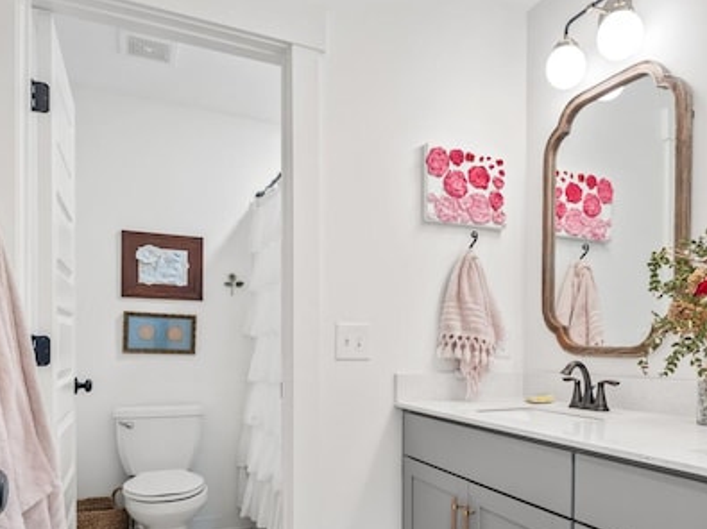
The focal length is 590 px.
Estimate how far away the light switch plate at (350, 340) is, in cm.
195.9
